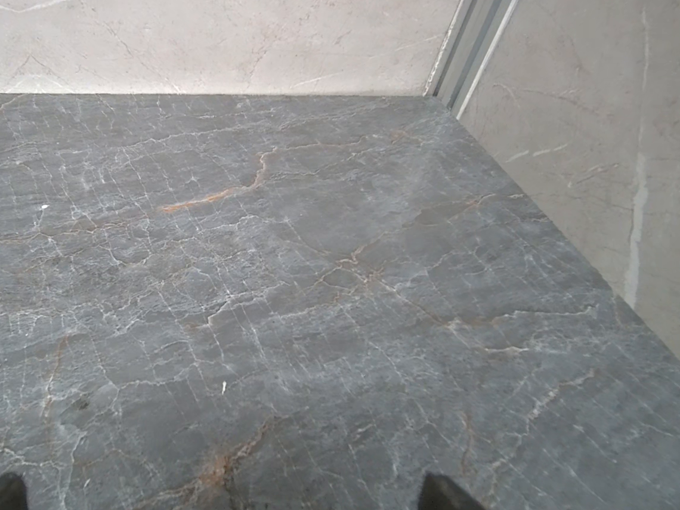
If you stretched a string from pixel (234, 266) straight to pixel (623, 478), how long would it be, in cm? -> 21.2 cm
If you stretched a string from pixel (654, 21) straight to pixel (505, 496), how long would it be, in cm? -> 32.8 cm
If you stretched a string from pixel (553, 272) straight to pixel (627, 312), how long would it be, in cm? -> 4.3 cm
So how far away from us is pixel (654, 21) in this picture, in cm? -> 35.8 cm
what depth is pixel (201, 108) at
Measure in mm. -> 362 mm
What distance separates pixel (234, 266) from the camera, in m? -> 0.246 m
